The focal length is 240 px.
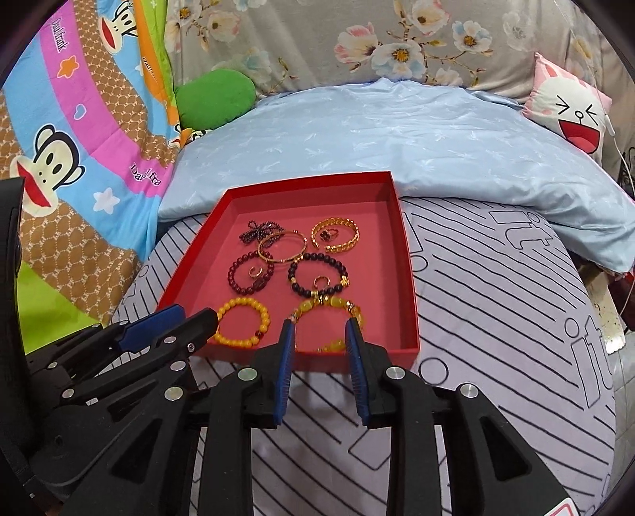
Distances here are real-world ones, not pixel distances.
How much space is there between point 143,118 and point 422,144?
0.681 metres

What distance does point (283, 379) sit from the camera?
3.09 inches

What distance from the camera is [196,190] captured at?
386 mm

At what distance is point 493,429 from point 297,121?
680 millimetres

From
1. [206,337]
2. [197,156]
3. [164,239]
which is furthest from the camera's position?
[197,156]

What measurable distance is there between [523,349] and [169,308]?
29.1 cm

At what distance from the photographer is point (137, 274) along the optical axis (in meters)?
0.357

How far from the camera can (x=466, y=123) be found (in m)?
0.447

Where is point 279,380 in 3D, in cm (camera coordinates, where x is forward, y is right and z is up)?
(7.6, -1.3, -3.8)

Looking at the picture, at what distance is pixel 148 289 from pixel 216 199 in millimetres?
177

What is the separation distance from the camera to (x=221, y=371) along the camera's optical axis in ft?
0.663

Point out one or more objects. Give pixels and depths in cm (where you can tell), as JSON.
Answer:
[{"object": "red tray", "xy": [409, 278], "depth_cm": 18.7}, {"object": "yellow bead bracelet", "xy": [242, 324]}]

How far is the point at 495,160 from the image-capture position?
1.034 feet

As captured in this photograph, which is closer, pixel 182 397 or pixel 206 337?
pixel 182 397

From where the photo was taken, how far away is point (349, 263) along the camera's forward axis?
0.263 m

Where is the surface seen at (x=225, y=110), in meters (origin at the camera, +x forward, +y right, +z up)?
(0.741, -0.351, 0.592)

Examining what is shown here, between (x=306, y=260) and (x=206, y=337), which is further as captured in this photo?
(x=306, y=260)

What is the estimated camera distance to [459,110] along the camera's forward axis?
52.7 cm
